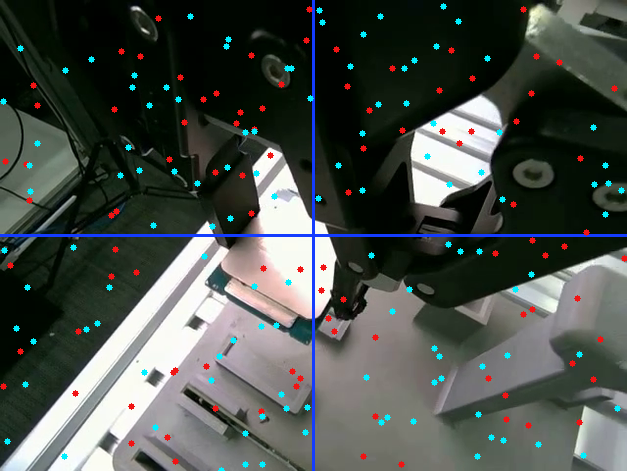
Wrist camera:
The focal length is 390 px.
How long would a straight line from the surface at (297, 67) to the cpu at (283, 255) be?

3.8 inches

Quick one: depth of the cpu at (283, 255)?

6.0 inches

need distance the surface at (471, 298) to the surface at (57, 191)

52.7 inches

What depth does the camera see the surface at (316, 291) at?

5.6 inches

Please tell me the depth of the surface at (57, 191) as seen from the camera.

45.4 inches

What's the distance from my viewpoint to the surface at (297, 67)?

2.4 inches

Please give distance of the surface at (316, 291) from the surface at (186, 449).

5.4 inches

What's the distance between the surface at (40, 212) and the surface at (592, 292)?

52.4 inches

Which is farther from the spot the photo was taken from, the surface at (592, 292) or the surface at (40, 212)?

the surface at (40, 212)

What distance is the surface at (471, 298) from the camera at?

4.1 inches

